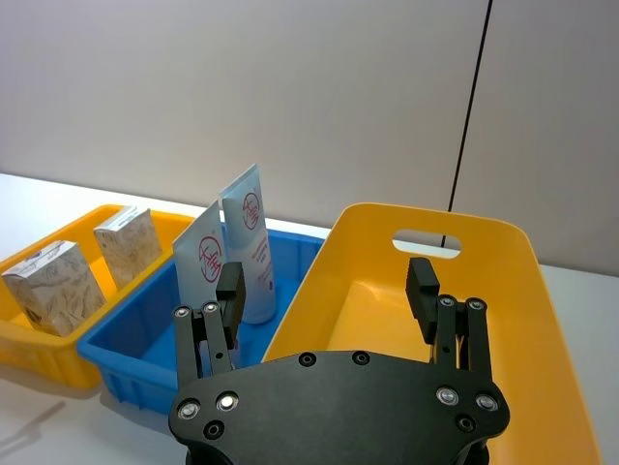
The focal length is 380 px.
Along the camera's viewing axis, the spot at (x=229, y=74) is 53.4 centimeters out.
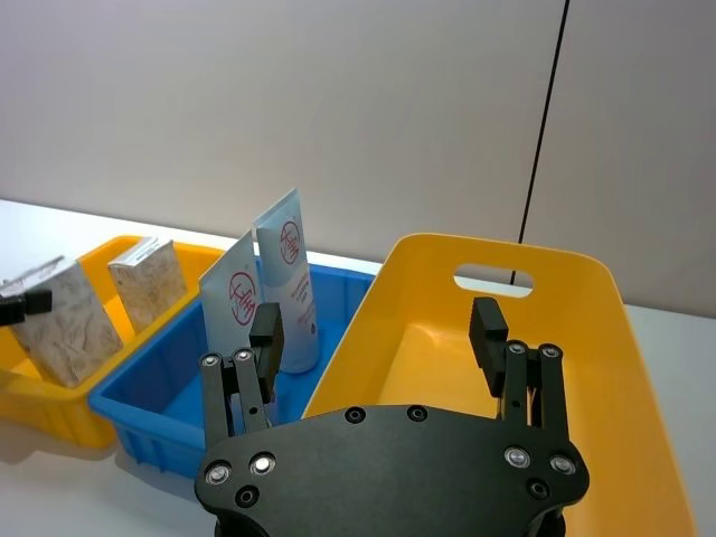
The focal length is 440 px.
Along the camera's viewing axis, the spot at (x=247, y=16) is 49.4 centimeters out.
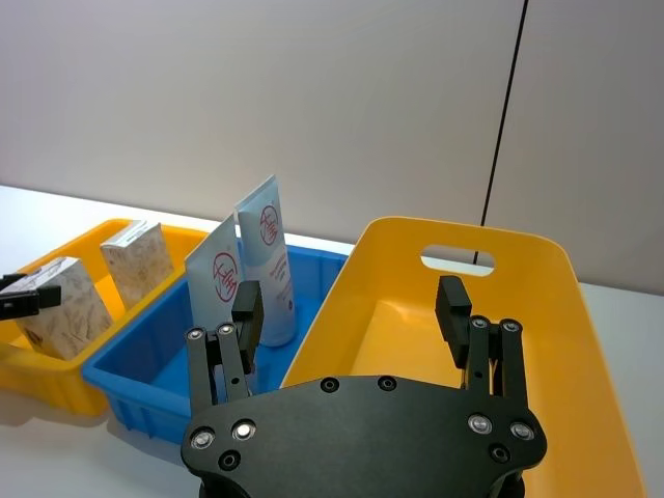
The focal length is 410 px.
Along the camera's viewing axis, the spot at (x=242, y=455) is 10.5 centimeters out.
